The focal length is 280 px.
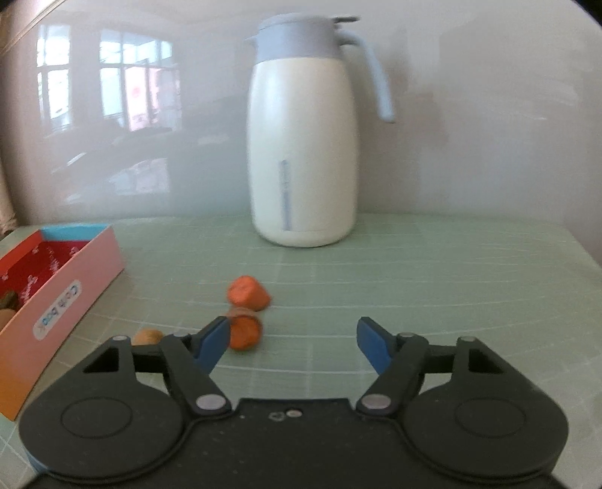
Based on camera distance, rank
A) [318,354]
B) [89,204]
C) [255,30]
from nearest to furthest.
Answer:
1. [318,354]
2. [255,30]
3. [89,204]

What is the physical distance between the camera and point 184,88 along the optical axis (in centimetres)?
35.4

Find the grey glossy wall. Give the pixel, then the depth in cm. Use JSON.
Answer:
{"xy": [470, 132], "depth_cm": 33.7}

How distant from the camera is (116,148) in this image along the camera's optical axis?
1.336ft

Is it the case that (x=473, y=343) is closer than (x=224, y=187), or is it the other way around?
(x=473, y=343)

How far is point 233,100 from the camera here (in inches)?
14.18

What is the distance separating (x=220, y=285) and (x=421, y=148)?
1.095 feet

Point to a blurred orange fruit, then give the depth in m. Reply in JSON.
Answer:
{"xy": [245, 331], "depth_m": 0.186}

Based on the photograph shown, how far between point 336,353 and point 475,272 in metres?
0.191

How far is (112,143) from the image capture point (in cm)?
40.3

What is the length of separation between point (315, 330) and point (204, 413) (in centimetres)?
16.7

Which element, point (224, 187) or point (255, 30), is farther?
point (224, 187)

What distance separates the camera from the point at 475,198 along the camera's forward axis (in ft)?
1.262

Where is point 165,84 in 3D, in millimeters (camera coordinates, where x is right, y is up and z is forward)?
(-205, 272, 350)

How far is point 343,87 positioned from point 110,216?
1.601 feet

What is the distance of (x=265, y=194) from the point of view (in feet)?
0.991

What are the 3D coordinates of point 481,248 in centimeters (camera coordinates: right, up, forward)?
(24.2, 1.0, 30.6)

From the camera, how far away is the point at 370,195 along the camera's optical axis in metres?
0.412

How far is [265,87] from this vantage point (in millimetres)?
253
